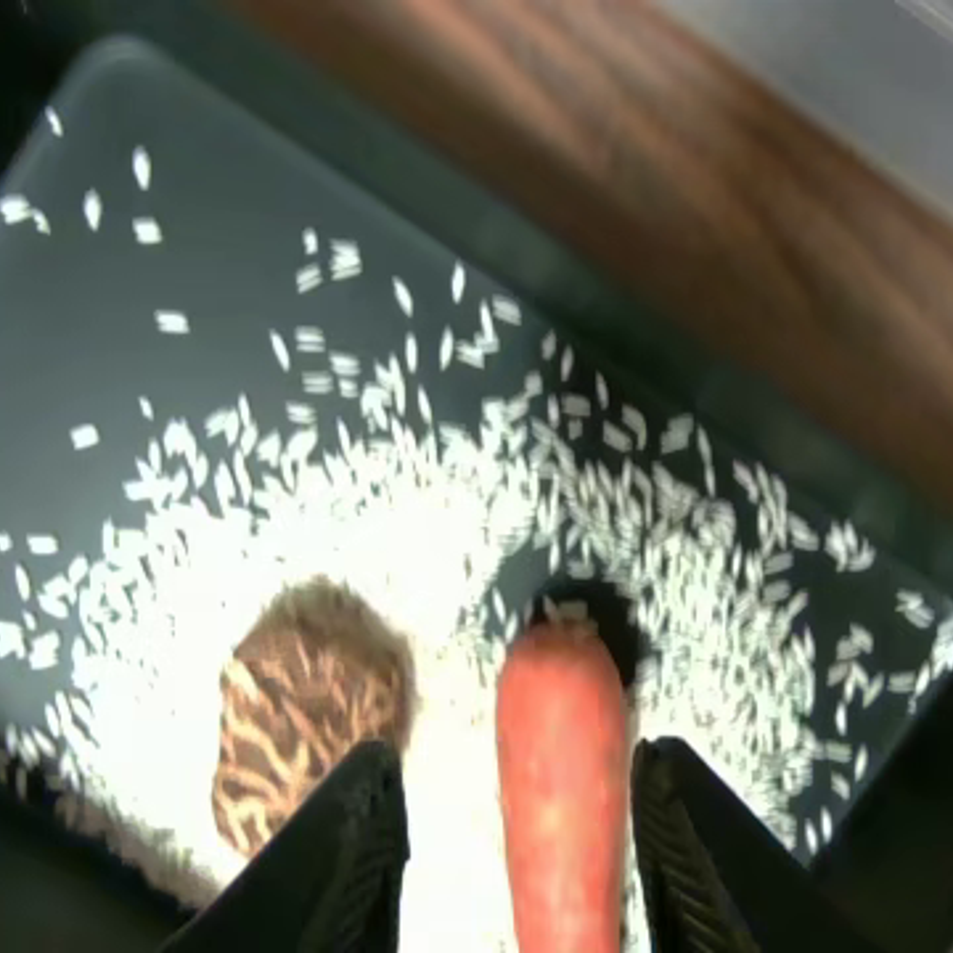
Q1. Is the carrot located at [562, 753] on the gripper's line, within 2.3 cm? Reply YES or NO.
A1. NO

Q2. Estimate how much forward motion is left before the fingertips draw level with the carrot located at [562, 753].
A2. Roughly 2.5 in.

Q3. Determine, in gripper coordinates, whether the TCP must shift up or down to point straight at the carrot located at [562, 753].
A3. Down.

